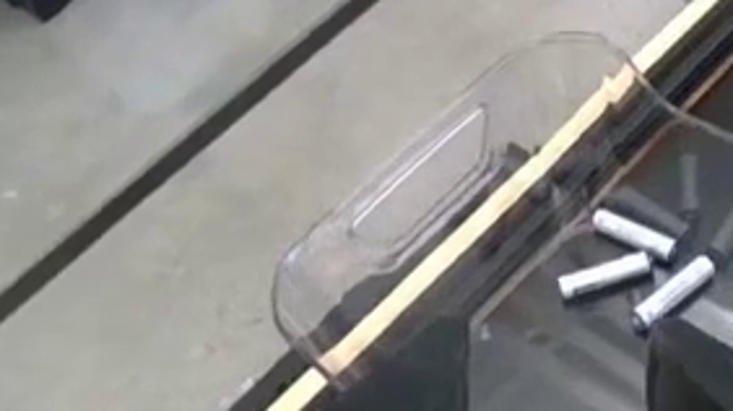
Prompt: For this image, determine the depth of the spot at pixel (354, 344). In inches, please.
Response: around 13.2 inches

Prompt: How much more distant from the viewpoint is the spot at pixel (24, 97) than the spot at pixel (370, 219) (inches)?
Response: around 80.5 inches

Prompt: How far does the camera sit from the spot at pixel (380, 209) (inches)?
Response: around 13.0 inches

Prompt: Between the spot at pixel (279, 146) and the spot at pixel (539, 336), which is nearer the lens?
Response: the spot at pixel (539, 336)

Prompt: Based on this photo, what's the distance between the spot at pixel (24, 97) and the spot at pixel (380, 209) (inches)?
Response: around 88.6 inches

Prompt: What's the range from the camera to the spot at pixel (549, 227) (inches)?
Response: around 15.9 inches

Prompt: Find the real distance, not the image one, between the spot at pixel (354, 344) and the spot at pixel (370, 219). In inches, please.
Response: around 2.0 inches

